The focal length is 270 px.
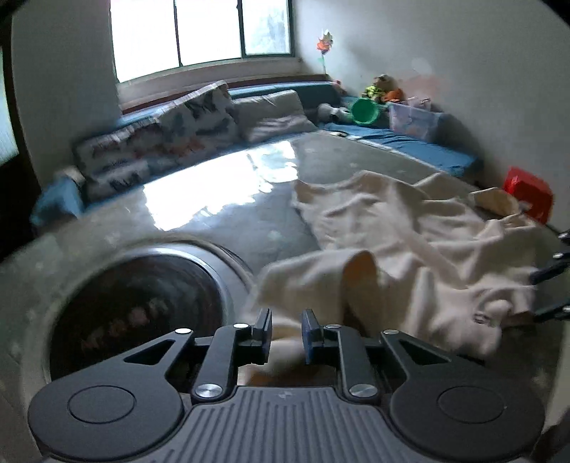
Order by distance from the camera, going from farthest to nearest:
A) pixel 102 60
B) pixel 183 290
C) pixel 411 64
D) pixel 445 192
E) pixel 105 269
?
pixel 411 64, pixel 102 60, pixel 445 192, pixel 105 269, pixel 183 290

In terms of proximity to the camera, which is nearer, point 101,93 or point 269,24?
point 101,93

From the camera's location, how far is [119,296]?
0.864 ft

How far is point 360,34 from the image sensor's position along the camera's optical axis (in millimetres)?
1803

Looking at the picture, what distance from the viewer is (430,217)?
34.0 cm

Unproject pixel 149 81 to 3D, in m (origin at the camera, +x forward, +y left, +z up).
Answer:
(1.831, 1.270, 1.563)

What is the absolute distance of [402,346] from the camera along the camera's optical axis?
0.087m

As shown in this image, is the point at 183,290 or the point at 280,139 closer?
the point at 183,290

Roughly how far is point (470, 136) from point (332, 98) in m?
1.324

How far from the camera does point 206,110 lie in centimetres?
158.7

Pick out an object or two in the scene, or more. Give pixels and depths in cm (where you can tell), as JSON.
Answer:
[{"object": "blue mat", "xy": [409, 142], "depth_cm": 164.8}, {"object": "clear bin", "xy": [413, 120]}, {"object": "red box", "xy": [528, 192]}, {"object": "green bucket", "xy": [364, 110], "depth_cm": 194.8}]

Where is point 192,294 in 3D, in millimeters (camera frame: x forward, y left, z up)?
(264, 99, -46)

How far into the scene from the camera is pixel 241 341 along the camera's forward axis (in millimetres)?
100

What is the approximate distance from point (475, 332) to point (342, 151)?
500 mm

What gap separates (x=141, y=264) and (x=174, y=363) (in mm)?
278

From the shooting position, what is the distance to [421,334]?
0.193m

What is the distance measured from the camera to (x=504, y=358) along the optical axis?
0.552 ft

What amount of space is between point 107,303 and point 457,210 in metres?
0.500
